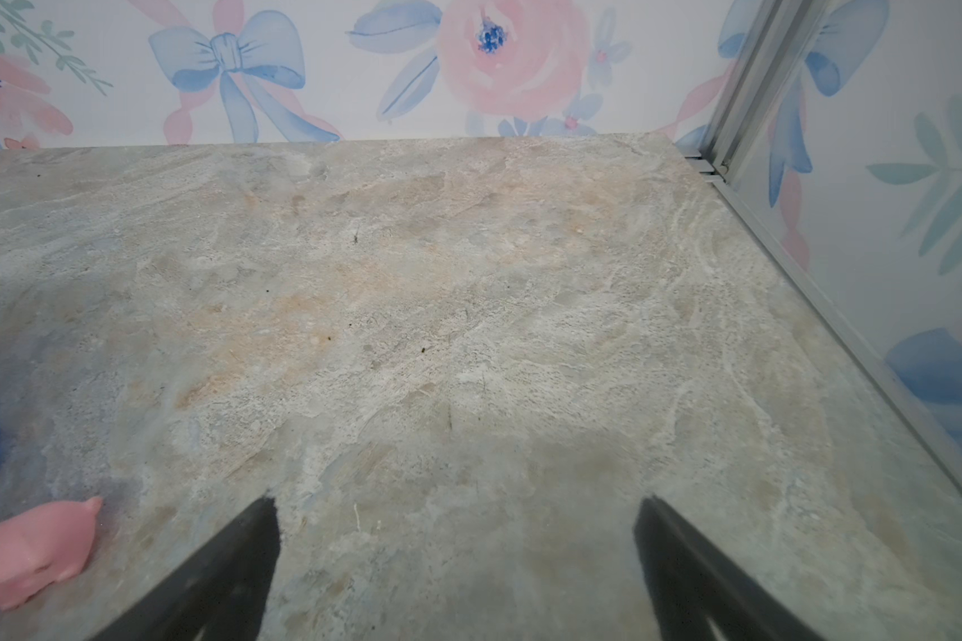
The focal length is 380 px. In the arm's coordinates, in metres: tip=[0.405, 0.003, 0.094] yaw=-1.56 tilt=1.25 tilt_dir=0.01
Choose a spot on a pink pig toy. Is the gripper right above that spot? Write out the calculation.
Pink pig toy: pixel (32, 550)
Where the gripper would land: (458, 588)
Error right in the picture ≈ -0.161 m
Error up in the picture ≈ 0.009 m
Picture right, in the arm's axes = (cos(yaw), sin(yaw)) = (cos(-1.56), sin(-1.56)) = (0.011, -1.000)
Picture up, in the arm's axes = (-sin(yaw), cos(yaw)) = (1.000, 0.011)
Move = error right · picture right + error up · picture up = -0.161 · (0.011, -1.000) + 0.009 · (1.000, 0.011) = (0.007, 0.161) m
New position = tip + move = (0.405, 0.003) + (0.007, 0.161) = (0.412, 0.164) m
Length of the move = √(0.007² + 0.161²) = 0.161 m
Lined up (within 0.02 m)? 0.161 ≥ 0.02, so no
